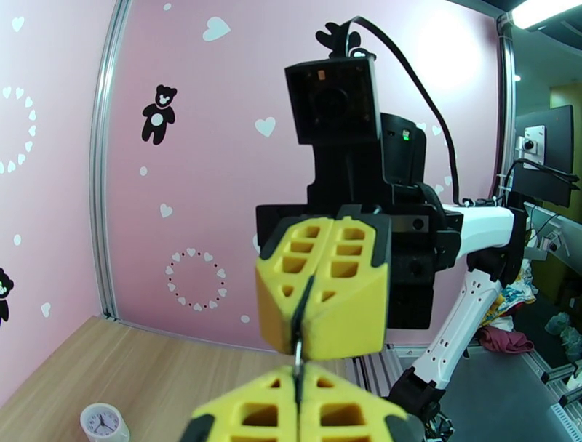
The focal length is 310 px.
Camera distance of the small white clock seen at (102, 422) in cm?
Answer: 33.7 centimetres
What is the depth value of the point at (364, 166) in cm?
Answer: 19.8 centimetres
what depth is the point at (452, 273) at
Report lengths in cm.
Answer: 70.1 centimetres
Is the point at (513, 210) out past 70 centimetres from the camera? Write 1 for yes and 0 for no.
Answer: 0
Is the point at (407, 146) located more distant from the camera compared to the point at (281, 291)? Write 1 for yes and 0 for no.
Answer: 1
